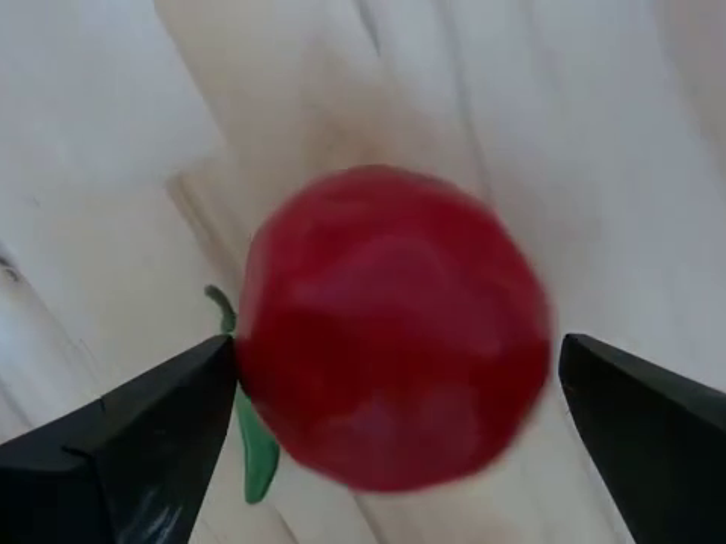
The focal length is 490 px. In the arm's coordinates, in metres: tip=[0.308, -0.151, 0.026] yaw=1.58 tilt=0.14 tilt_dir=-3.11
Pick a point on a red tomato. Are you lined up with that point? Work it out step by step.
Red tomato: pixel (384, 327)
Going straight down, the gripper lands at: (400, 358)
Offset right in the image ≈ -0.005 m
Offset up in the image ≈ 0.014 m
Image right, in the arm's axes = (cos(yaw), sin(yaw)) = (cos(1.58), sin(1.58)) = (-0.009, 1.000)
Image up, in the arm's axes = (-sin(yaw), cos(yaw)) = (-1.000, -0.009)
Move = offset right * image right + offset up * image up = -0.005 * (-0.009, 1.000) + 0.014 * (-1.000, -0.009) = (-0.014, -0.005) m
Target = tip + move = (0.308, -0.151) + (-0.014, -0.005) = (0.294, -0.156) m
Distance to move = sqrt((-0.014)^2 + (-0.005)^2) = 0.015 m
Lined up (within 0.02 m)? 0.015 < 0.02, so yes
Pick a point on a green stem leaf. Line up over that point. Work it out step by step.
Green stem leaf: pixel (248, 452)
Going straight down, the gripper lands at: (400, 358)
Offset right in the image ≈ -0.041 m
Offset up in the image ≈ -0.043 m
Image right, in the arm's axes = (cos(yaw), sin(yaw)) = (cos(1.58), sin(1.58)) = (-0.009, 1.000)
Image up, in the arm's axes = (-sin(yaw), cos(yaw)) = (-1.000, -0.009)
Move = offset right * image right + offset up * image up = -0.041 * (-0.009, 1.000) + (-0.043) * (-1.000, -0.009) = (0.043, -0.041) m
Target = tip + move = (0.308, -0.151) + (0.043, -0.041) = (0.351, -0.192) m
Distance to move = sqrt(0.043^2 + (-0.041)^2) = 0.059 m
Lined up before the move (within 0.02 m)? 0.059 >= 0.02, so no
